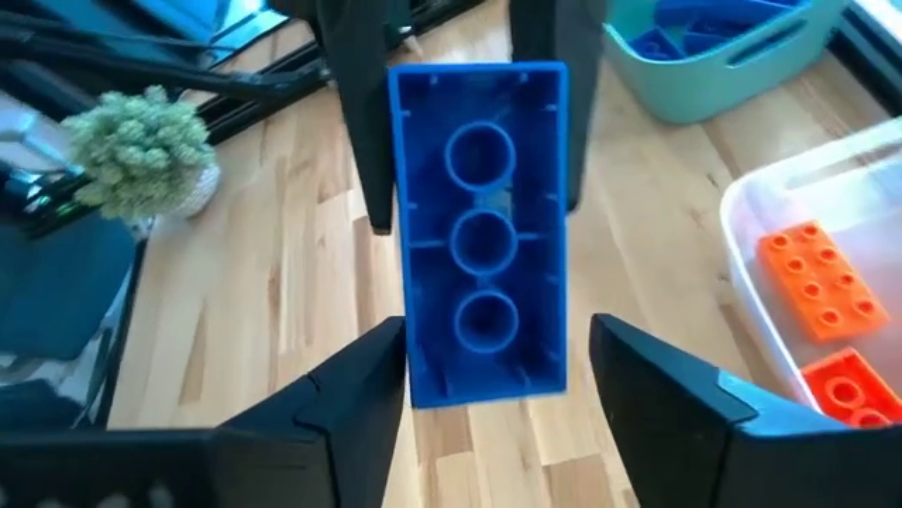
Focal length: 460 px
To move the small orange block seen at column 835, row 304 to the centre of the picture, should it be slid right or left? Answer: left
Cutting the photo along a vertical line between the small orange block seen at column 835, row 304 and the long blue block seen at column 477, row 112, which half, left or right, would the small orange block seen at column 835, row 304 end up in? Answer: right
